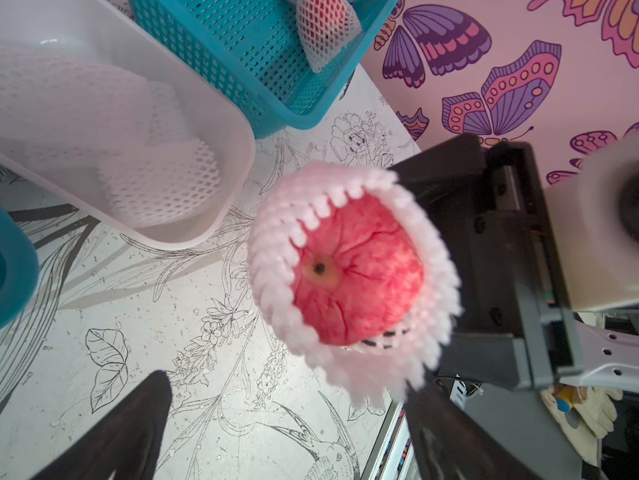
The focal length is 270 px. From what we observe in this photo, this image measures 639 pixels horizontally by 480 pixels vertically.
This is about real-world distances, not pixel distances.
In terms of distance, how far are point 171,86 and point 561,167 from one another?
63.2 centimetres

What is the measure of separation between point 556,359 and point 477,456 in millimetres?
88

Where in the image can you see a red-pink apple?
[354, 275]

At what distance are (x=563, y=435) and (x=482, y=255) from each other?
75.4 cm

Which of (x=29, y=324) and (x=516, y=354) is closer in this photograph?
(x=516, y=354)

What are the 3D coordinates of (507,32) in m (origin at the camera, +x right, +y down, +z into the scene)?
(0.279, -0.293, 0.435)

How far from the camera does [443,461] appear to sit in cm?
8.2

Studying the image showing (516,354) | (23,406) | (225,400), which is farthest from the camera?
(225,400)

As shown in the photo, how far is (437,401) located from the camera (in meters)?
0.082

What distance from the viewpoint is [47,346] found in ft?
0.668

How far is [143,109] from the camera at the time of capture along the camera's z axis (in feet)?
0.736

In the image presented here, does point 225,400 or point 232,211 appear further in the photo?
point 232,211

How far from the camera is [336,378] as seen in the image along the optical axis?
74mm

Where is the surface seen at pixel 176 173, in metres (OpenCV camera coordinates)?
(-0.133, -0.058, 0.234)

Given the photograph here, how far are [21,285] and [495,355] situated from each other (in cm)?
24.0

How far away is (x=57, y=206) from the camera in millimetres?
222

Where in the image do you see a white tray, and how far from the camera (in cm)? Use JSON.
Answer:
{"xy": [241, 166], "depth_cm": 27.0}

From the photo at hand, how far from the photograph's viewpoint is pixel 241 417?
0.927ft

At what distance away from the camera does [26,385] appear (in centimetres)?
19.3
